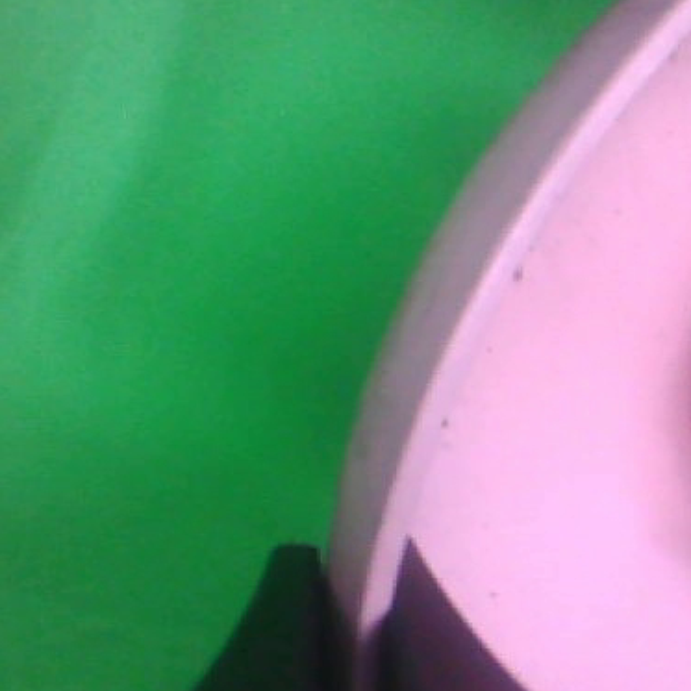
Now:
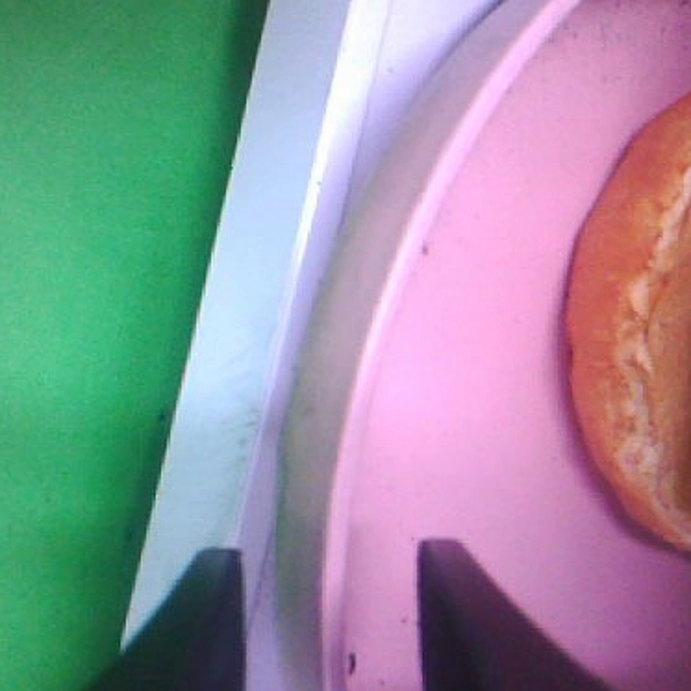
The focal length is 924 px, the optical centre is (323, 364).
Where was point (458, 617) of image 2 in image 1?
on the gripper
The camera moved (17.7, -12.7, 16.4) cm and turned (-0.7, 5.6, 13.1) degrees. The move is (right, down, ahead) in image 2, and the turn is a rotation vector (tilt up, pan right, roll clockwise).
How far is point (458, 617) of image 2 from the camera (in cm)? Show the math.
Same point in image 1: it moves with the camera, so can't triangulate
Estimated depth ≈ 10.2 cm
